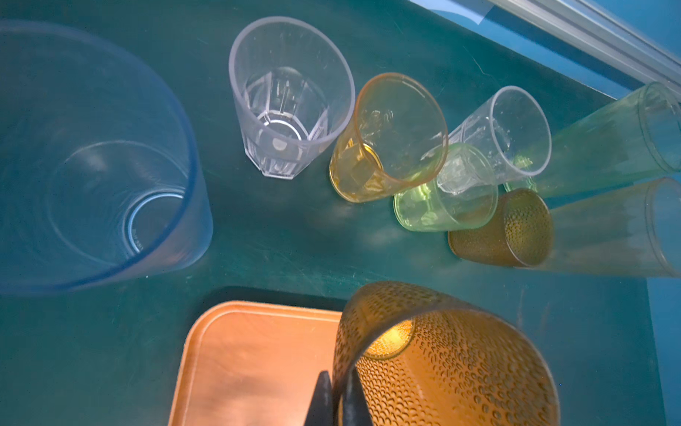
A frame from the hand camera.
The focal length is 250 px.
Depth of the point at (x=313, y=416) from the viewer?
[1] 11.0 cm
[2] 18.4 cm
[3] 3.9 cm
[4] 6.5 cm
Answer:
4
quick check: the point at (x=137, y=386) or the point at (x=489, y=141) closer to cam?
[1] the point at (x=137, y=386)
[2] the point at (x=489, y=141)
Answer:
1
How far do you reckon the point at (x=313, y=416) is from the point at (x=137, y=386)?
[1] 11.2 cm
[2] 19.3 cm
[3] 6.5 cm
Answer:
2
How much more distant than the point at (x=218, y=47) is the point at (x=508, y=56)?
[1] 16.8 cm
[2] 11.3 cm
[3] 5.0 cm
[4] 7.5 cm
Answer:
1
For this image, determine the depth of the point at (x=323, y=67).
[1] 20.1 cm
[2] 37.7 cm
[3] 10.7 cm
[4] 5.7 cm
Answer:
1
